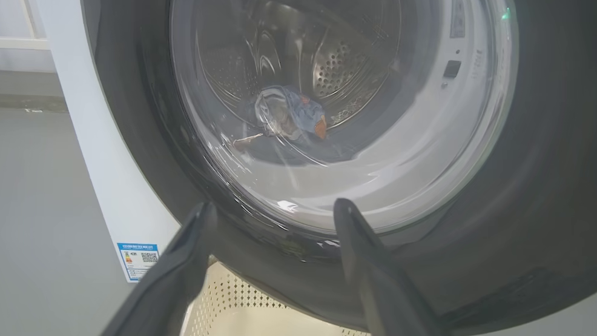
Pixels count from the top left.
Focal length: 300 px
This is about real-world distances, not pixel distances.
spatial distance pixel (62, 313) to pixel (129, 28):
0.522 m
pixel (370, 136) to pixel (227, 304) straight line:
0.390 m
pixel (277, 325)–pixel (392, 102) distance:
0.439 m
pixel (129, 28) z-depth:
0.273 m
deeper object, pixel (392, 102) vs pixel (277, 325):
Pixel (277, 325)
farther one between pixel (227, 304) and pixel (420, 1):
Pixel (227, 304)
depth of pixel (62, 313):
0.500 m
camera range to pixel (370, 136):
0.426 m
